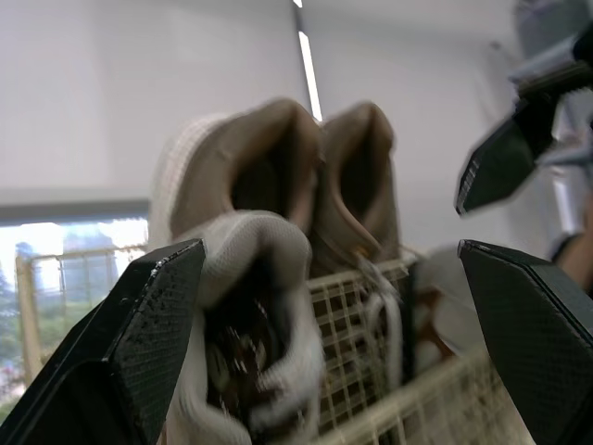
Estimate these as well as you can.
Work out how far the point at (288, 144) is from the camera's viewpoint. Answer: Close to 0.192 meters.
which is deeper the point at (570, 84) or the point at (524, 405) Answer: The point at (570, 84).
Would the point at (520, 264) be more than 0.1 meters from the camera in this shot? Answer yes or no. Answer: No
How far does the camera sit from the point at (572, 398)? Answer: Roughly 0.061 meters.
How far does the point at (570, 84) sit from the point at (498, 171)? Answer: Roughly 0.051 meters in a straight line.
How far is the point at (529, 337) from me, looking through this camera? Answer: It's roughly 0.072 meters from the lens.
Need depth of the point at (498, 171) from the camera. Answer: 0.173 meters or so.
